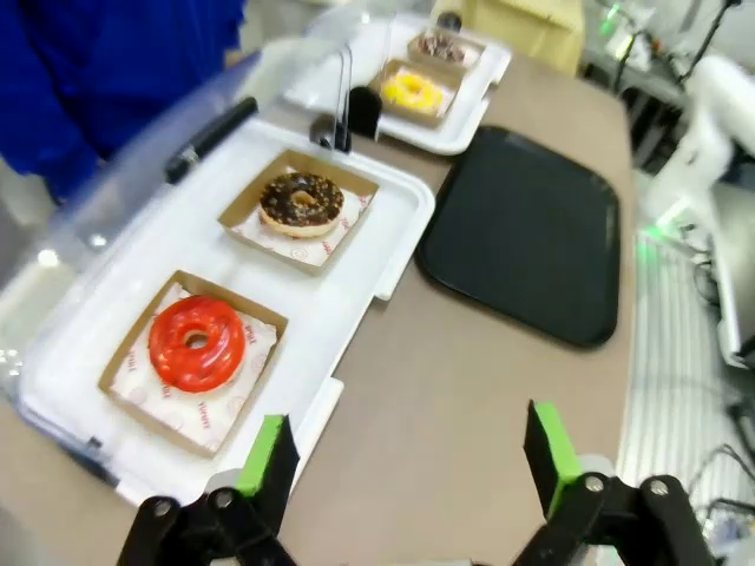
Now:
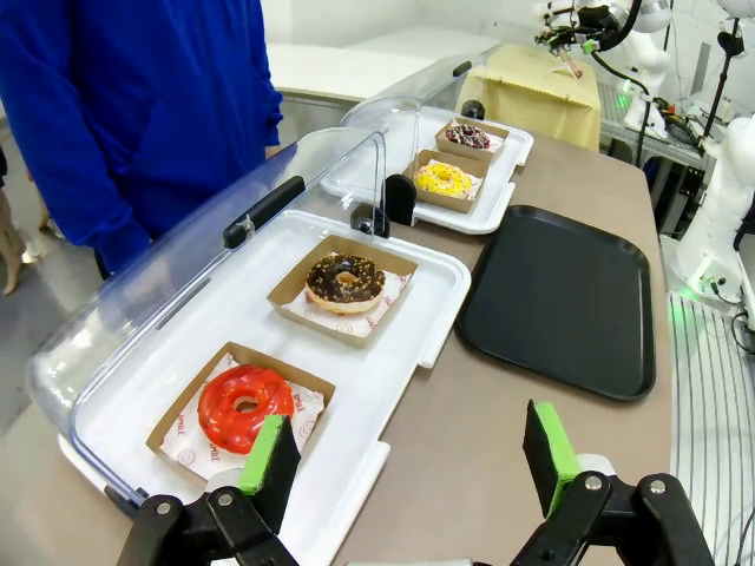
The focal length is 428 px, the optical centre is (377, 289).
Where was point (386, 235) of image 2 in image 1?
[347, 151]
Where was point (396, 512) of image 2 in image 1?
[350, 451]
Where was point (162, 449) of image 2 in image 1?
[113, 389]
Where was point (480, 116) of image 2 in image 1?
[457, 27]
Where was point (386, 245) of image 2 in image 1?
[346, 163]
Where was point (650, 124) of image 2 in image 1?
[632, 55]
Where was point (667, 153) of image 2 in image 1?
[645, 87]
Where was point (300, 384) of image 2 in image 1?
[252, 316]
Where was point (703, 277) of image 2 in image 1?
[673, 220]
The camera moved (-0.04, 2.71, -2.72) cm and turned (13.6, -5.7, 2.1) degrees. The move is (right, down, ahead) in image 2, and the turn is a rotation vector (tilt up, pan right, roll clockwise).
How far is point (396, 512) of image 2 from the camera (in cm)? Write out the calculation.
Same point in image 1: (350, 451)
Lens distortion: too large to triangulate
Depth: about 34.1 cm
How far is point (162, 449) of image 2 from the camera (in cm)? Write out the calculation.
Same point in image 1: (113, 389)
Lens distortion: too large to triangulate
Depth: about 35.6 cm
